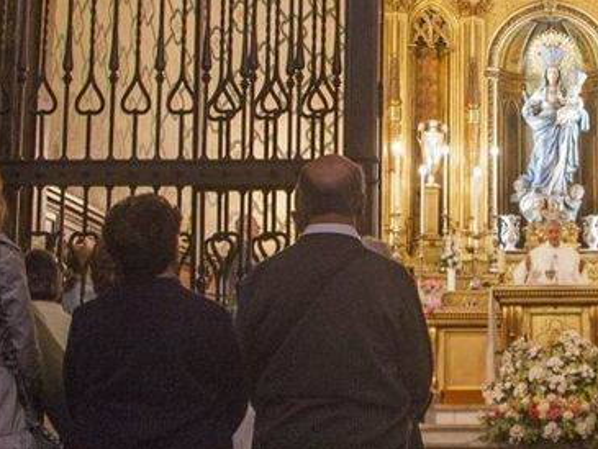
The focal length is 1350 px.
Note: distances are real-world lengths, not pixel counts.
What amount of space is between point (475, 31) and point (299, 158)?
7.91 m

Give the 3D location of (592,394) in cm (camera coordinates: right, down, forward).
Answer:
(174, 102, 790)

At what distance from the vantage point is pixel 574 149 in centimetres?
1387

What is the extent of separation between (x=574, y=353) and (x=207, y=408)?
5084 mm

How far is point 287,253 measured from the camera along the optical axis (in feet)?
11.3

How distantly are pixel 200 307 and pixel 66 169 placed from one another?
3.69 meters

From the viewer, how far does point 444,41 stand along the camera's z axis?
1429 cm

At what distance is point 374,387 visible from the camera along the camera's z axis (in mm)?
3337

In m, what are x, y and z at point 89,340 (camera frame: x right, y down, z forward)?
(-0.49, 0.28, 3.41)

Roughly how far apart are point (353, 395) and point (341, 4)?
4.33 metres

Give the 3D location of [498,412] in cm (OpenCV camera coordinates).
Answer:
(124, 117, 832)

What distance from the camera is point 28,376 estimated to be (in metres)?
3.65

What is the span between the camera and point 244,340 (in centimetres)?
345

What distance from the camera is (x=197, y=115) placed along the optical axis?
22.4 feet

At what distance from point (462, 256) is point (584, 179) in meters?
1.78

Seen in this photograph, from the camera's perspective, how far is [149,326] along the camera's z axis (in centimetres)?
335

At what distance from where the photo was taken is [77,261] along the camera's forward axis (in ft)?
20.9
